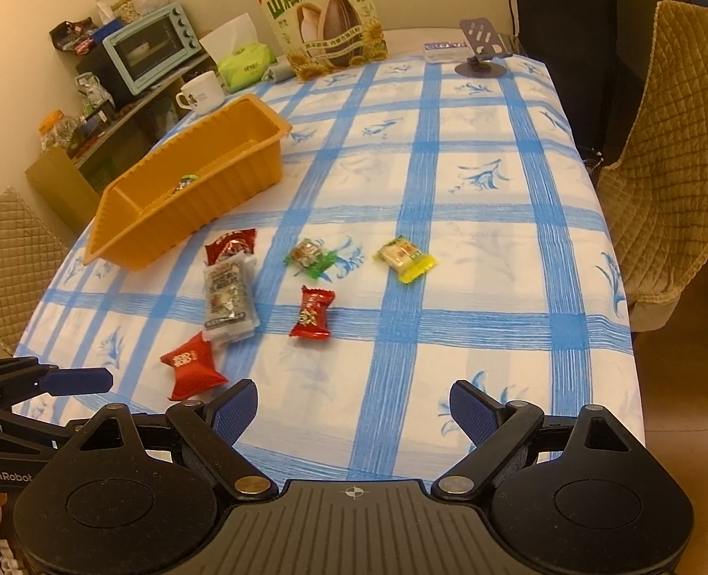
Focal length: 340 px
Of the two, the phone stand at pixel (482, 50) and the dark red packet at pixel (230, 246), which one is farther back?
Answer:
The phone stand
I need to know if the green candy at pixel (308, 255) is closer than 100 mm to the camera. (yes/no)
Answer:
No
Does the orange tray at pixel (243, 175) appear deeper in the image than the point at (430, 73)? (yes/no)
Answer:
No
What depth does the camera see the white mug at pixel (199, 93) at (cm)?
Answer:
Around 61.3 cm
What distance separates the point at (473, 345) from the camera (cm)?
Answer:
Around 21.2 cm
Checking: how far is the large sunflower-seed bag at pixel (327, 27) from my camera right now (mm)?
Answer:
Around 506 mm
